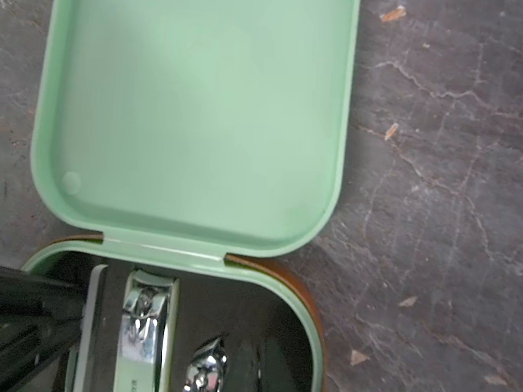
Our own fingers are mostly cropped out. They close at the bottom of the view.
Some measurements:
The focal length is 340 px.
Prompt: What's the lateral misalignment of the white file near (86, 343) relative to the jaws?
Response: 62 mm to the left

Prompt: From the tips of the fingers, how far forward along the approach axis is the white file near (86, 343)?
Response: About 20 mm

